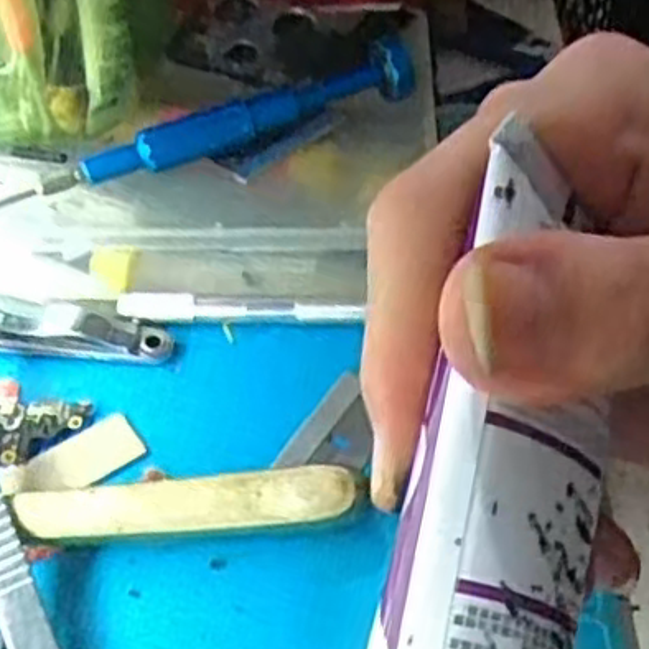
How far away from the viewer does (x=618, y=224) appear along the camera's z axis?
170 mm

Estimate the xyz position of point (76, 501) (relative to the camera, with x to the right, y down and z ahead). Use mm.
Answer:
(-54, 39, 216)

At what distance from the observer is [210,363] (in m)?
0.260

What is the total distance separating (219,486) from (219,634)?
0.032 metres

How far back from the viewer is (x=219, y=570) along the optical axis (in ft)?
0.712

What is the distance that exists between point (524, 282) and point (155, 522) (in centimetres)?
11.4

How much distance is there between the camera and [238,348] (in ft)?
0.861

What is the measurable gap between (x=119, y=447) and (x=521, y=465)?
0.419 ft

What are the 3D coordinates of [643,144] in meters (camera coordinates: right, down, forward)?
(0.054, -0.030, 0.166)

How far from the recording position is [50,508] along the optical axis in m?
0.216

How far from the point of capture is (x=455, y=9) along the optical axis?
361mm

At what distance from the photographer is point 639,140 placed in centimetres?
16.6

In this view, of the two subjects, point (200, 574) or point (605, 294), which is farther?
point (200, 574)

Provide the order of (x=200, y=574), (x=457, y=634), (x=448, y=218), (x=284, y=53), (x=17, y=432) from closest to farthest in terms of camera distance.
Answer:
(x=457, y=634) < (x=448, y=218) < (x=200, y=574) < (x=17, y=432) < (x=284, y=53)

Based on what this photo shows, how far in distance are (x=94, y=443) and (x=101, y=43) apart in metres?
0.101

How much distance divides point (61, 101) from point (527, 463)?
0.174m

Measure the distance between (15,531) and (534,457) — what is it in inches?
4.77

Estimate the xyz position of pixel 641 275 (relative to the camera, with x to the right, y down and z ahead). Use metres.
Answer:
(0.045, -0.007, 0.138)

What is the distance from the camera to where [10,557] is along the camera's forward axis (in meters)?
0.206

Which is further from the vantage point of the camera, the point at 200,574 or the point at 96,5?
the point at 96,5

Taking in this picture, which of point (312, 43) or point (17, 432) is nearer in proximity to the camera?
point (17, 432)

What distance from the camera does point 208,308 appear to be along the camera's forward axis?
0.867ft

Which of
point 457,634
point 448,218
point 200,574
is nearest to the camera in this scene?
point 457,634
